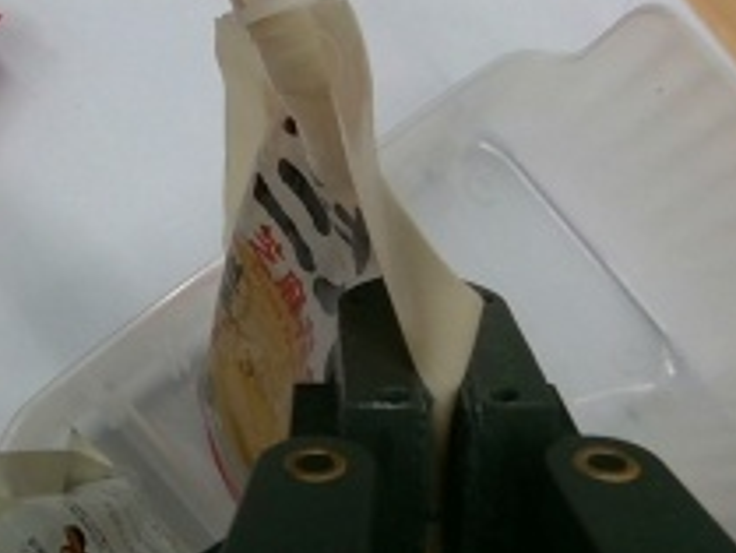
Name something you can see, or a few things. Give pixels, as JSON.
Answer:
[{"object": "cream spout pouch", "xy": [283, 294]}]

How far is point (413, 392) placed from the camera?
0.268 feet

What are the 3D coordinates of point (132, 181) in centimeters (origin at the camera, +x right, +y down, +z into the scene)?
(-8.2, -3.3, 26.5)

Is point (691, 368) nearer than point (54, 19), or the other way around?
point (54, 19)

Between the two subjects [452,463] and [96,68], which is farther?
[96,68]

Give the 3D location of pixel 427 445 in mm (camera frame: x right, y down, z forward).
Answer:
(6, 18, 81)

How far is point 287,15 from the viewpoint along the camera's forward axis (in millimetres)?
83

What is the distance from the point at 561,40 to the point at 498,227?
0.096 meters

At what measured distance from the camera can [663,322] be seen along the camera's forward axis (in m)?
0.301

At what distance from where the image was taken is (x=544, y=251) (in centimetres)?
30.1

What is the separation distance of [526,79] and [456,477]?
21.2 centimetres

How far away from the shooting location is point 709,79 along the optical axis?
0.781 feet

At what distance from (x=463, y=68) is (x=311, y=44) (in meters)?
0.244

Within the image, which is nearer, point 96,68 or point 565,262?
point 96,68

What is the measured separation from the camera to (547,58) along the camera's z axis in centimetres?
26.3

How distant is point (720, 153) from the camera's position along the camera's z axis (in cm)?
24.9

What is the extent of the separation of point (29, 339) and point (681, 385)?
23.6cm

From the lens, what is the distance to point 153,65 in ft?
0.917
